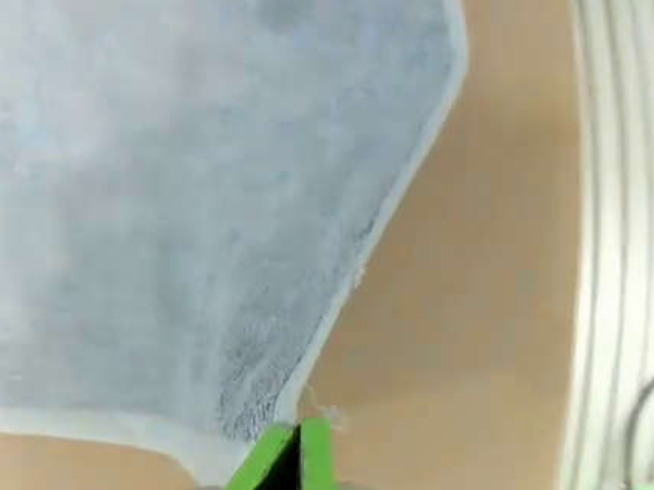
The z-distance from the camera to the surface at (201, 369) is 31 cm.
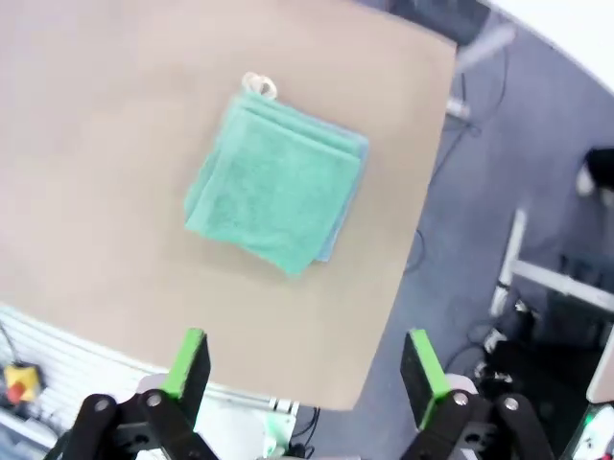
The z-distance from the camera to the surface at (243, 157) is 41 cm.
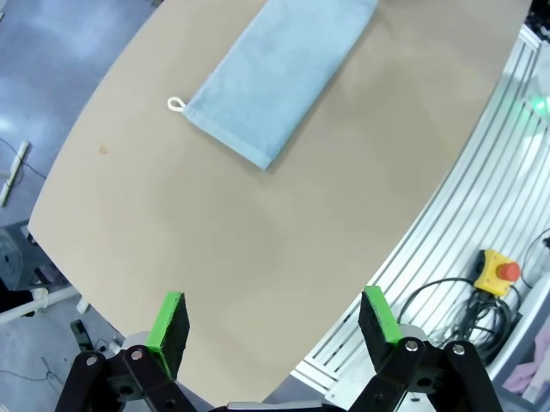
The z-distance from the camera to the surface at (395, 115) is 44 cm.
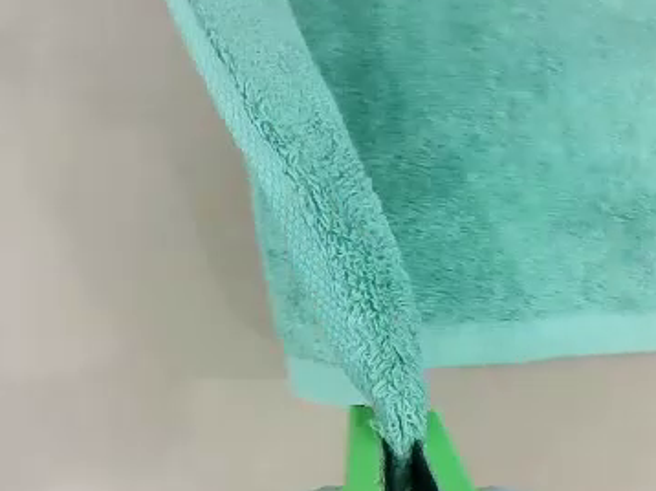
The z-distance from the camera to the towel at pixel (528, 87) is 25 cm.
